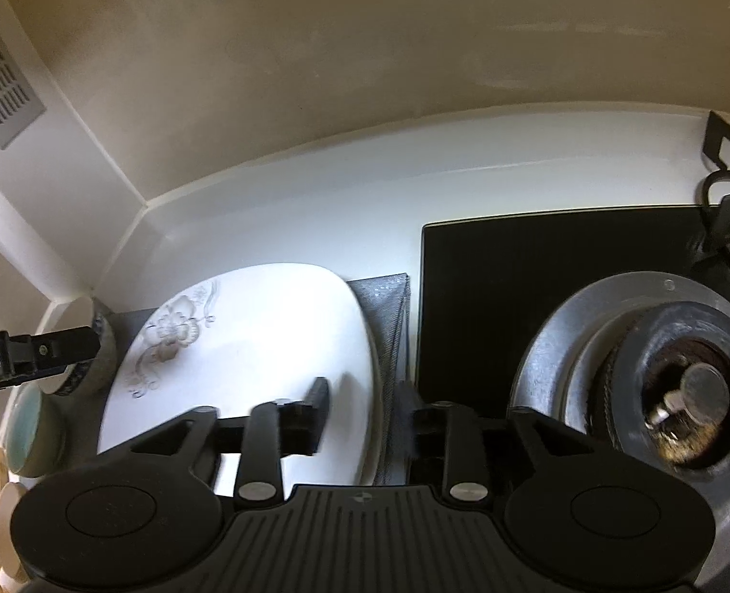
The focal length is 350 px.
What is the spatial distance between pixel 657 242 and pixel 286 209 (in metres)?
0.343

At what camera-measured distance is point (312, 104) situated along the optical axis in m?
0.296

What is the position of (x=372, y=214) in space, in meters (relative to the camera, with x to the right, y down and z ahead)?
(0.007, -0.072, 0.314)

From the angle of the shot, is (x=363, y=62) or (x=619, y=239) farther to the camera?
(x=363, y=62)

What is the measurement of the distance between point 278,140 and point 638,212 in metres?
0.333

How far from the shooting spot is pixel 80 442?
266mm

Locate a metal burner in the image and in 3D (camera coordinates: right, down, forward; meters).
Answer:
(665, 380), at (0.140, 0.038, 0.121)

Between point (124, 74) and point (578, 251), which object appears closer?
point (578, 251)

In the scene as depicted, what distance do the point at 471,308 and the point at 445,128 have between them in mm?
166

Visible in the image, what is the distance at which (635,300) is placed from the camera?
0.571 ft

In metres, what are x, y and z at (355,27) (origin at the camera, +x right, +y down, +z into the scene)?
(-0.007, -0.217, 0.232)

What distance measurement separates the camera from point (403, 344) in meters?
0.222

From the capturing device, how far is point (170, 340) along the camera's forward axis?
25.4 centimetres

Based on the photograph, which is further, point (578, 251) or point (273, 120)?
point (273, 120)

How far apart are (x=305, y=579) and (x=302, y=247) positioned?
11.70 inches

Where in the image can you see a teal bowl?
(31,428)

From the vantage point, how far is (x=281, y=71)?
0.885 feet

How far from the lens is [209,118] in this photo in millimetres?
312

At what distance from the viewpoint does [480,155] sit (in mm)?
296

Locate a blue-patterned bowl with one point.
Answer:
[99, 361]
